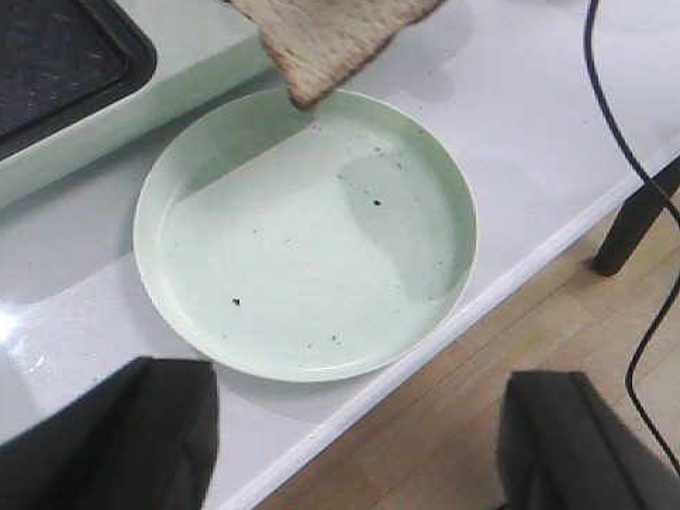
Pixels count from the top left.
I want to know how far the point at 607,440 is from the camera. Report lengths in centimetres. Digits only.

9

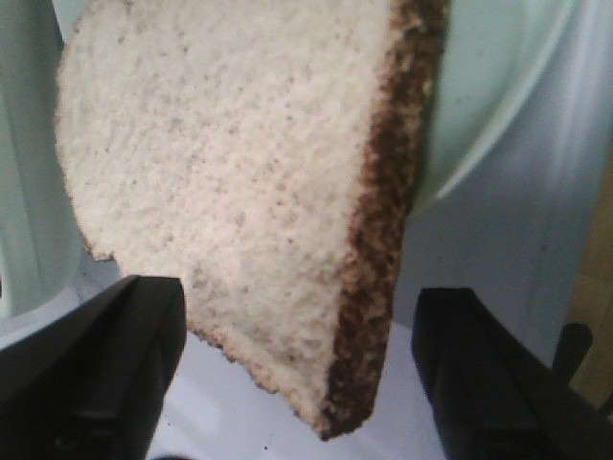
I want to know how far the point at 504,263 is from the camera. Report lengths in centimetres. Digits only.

12

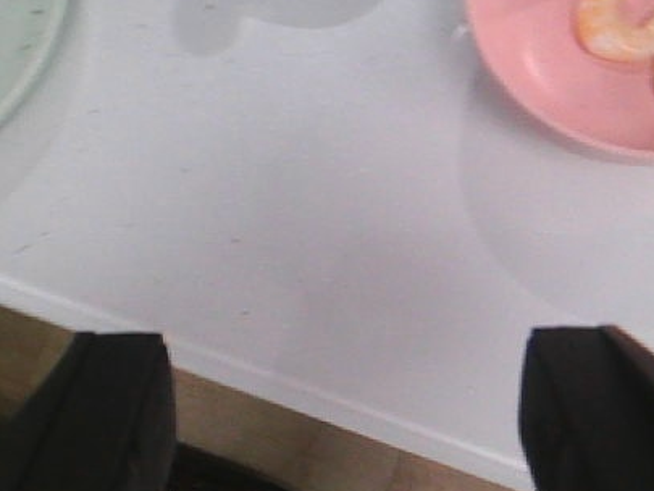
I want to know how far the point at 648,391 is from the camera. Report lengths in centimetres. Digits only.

9

